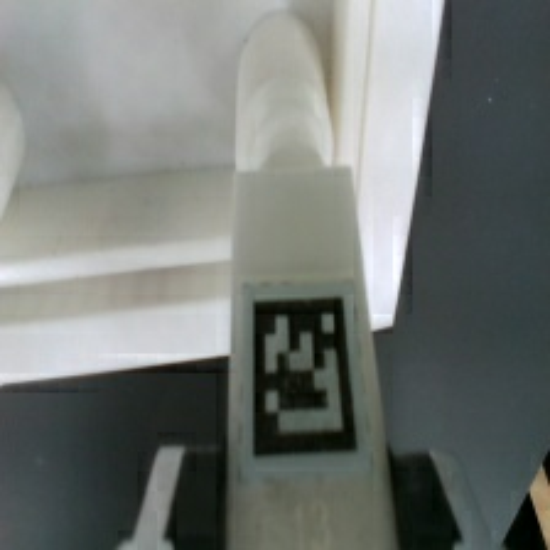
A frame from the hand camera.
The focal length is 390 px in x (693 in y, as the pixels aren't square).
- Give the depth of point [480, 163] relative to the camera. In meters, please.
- Point [480, 163] sits about 0.175 m away.
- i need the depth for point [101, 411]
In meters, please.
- Roughly 0.230 m.
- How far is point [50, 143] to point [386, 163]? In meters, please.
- It comes to 0.130 m.
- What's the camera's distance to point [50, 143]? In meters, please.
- Estimated at 0.154 m.
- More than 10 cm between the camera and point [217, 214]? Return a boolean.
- True
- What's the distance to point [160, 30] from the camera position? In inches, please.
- It's roughly 5.5 in from the lens.
